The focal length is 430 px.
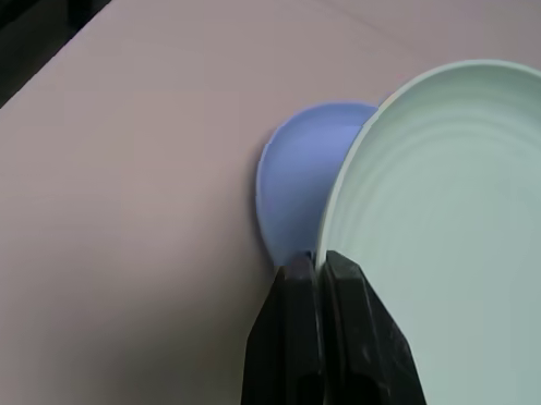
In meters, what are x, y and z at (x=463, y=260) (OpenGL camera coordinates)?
(0.072, -0.022, -0.159)

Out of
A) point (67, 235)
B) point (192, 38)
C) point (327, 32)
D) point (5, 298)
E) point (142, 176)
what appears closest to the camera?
point (5, 298)

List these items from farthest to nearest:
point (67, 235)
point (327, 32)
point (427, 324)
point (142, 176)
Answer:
1. point (327, 32)
2. point (142, 176)
3. point (67, 235)
4. point (427, 324)

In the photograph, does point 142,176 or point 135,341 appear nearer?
point 135,341

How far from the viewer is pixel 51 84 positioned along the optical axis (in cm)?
27.7

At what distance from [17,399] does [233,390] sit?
0.098 meters

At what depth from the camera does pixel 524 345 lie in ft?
0.523

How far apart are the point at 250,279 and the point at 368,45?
11.21 inches

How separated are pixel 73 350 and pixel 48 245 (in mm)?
57

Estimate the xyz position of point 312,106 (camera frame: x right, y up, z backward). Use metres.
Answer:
(0.031, 0.071, -0.317)

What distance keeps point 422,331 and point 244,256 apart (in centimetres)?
13.0

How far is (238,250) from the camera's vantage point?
0.847 feet

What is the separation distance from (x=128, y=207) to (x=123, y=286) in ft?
0.159

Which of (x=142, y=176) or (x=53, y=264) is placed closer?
(x=53, y=264)

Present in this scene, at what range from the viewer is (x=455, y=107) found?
16.4 cm

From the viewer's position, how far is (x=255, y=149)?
30.4 cm

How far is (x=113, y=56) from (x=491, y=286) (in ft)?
0.909

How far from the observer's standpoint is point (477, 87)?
16.4cm

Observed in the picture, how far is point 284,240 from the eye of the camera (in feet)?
0.858

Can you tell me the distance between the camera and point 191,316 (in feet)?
0.750

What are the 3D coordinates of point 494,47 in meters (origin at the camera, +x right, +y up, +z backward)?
(0.268, 0.186, -0.514)

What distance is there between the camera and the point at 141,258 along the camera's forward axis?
23.5cm

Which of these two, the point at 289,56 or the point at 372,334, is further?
the point at 289,56
